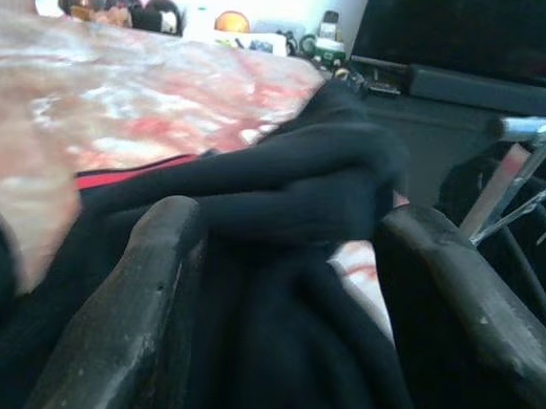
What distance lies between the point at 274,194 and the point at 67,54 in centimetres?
42.1

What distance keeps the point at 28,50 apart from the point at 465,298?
48.7 centimetres

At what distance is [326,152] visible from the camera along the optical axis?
120 millimetres

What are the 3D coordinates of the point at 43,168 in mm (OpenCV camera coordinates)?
(-146, -23, 262)

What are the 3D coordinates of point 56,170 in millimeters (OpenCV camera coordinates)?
(-138, -22, 263)

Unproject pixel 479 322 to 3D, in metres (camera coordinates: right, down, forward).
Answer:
(0.029, 0.017, 0.060)

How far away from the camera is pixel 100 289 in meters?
0.06

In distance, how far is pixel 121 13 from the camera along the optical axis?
3.351ft

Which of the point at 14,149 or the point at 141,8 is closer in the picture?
the point at 14,149

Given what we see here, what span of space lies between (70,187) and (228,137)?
0.15 m

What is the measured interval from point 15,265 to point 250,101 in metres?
0.34

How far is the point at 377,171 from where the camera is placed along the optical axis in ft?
0.39

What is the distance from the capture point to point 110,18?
3.343 ft

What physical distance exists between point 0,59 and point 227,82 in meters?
0.23

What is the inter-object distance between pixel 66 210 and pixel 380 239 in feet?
0.66

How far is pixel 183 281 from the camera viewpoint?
0.07 metres

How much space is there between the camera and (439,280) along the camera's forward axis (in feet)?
0.22

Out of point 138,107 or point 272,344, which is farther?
point 138,107

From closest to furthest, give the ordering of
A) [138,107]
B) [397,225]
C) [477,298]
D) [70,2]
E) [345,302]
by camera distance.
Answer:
[477,298]
[397,225]
[345,302]
[138,107]
[70,2]

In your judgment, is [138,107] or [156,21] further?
[156,21]

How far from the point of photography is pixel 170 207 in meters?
0.09

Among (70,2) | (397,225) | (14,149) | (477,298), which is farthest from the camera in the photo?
(70,2)

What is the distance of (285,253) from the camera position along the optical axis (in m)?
0.12
